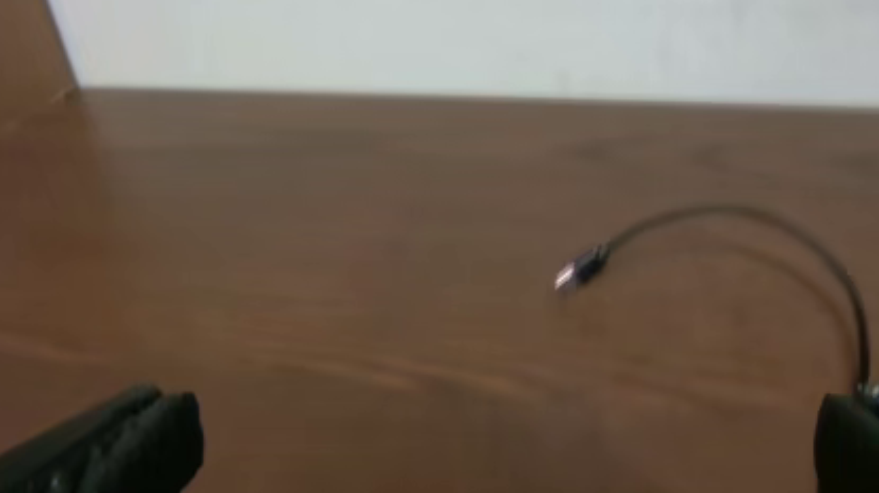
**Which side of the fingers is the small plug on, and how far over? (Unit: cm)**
3.9 cm right

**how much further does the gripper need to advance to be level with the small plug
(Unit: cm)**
about 26.3 cm

